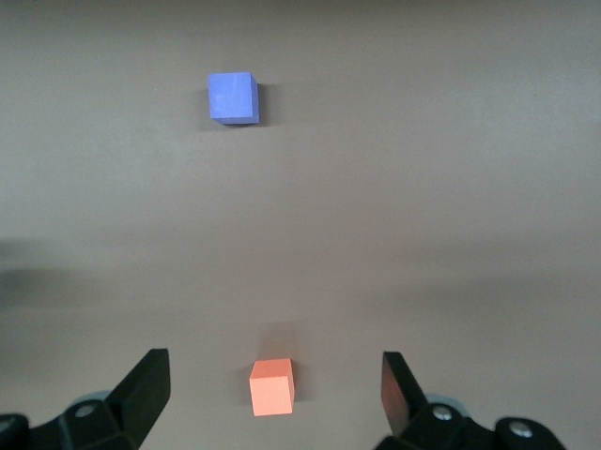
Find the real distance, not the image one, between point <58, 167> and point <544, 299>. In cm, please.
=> ~82 cm.
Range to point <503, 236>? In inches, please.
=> ~23 in.
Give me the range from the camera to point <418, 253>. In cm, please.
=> ~59 cm.
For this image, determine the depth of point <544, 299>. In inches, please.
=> ~23 in.
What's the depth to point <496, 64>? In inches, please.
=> ~21 in.
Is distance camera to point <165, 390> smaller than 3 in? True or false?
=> False.
